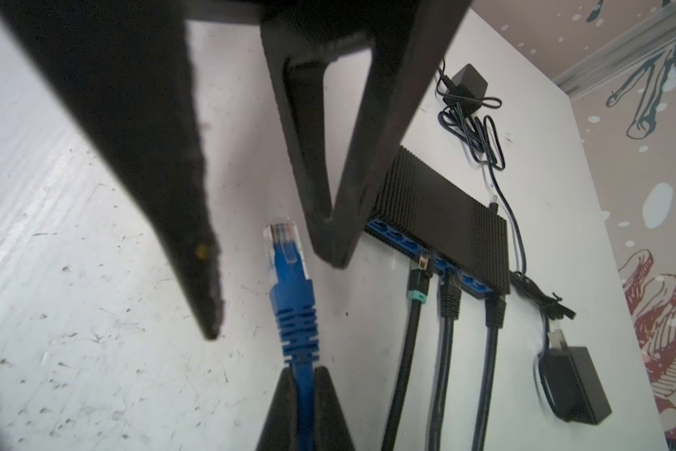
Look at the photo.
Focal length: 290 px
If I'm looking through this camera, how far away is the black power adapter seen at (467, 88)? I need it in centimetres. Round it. 31cm
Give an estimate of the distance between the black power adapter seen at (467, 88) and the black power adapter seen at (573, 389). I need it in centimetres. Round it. 28cm
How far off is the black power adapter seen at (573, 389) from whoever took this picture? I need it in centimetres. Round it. 24cm
